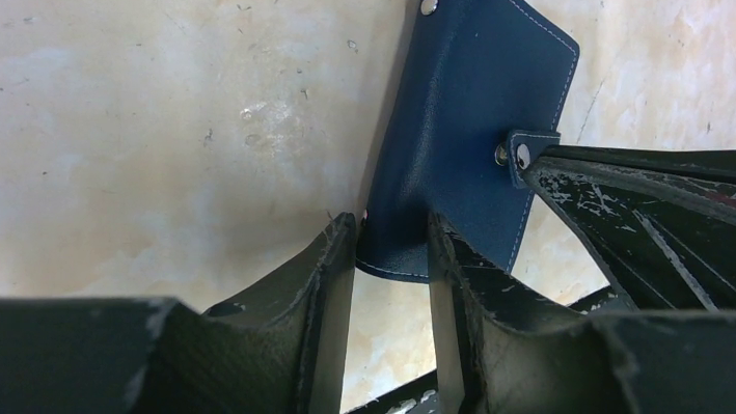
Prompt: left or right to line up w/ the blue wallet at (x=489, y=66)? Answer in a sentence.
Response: From the hand's current position, the blue wallet at (x=489, y=66) is to the right.

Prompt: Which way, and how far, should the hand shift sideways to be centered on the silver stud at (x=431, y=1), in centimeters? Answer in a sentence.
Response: The left/right displacement of the silver stud at (x=431, y=1) relative to the tool tip is 1.4 centimeters to the right.

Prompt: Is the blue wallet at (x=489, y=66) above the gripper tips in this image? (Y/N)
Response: Y.

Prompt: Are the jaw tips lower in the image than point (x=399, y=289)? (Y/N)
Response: N.

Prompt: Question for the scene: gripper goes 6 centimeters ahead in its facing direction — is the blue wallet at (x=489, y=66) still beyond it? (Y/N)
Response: N

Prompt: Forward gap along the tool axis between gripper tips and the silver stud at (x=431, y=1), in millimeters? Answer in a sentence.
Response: Along the tool axis, the silver stud at (x=431, y=1) sits beyond the tool tip by 53 millimeters.

